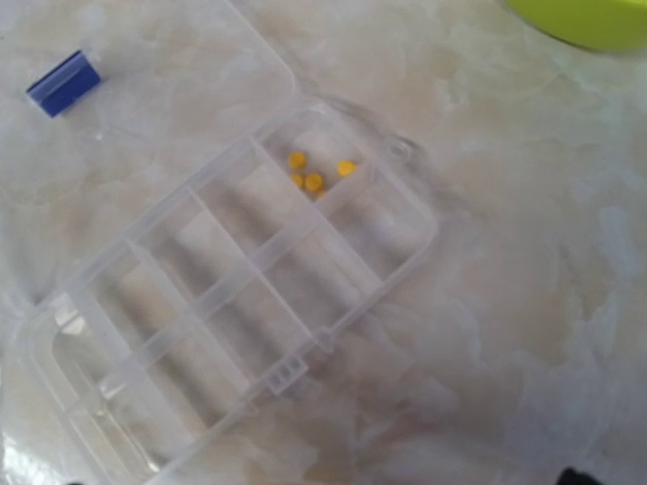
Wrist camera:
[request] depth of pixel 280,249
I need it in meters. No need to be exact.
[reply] Depth: 0.17 m.
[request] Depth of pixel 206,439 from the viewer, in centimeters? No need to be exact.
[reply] 15 cm or so.
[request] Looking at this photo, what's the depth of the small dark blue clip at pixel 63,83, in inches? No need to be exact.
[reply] 7 in from the camera.
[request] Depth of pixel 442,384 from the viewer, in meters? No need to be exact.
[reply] It's roughly 0.15 m from the lens.
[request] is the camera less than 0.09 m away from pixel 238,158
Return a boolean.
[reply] False
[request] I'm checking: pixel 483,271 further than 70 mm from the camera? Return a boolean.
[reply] True
